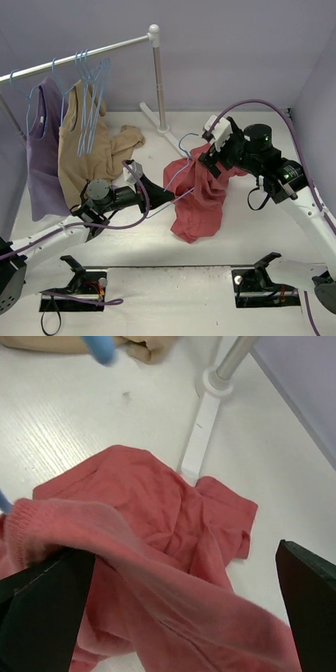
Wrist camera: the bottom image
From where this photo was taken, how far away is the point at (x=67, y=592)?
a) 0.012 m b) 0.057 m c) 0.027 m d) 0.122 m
d) 0.122 m
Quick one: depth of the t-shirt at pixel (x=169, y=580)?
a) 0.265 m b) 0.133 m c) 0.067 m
b) 0.133 m
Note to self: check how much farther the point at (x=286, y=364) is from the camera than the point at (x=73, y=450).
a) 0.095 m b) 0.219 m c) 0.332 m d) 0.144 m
d) 0.144 m
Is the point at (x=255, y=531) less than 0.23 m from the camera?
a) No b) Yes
a) No
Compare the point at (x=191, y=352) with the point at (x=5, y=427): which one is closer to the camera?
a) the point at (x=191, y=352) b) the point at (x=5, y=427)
b) the point at (x=5, y=427)
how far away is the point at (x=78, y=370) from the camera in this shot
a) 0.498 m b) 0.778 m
a) 0.498 m
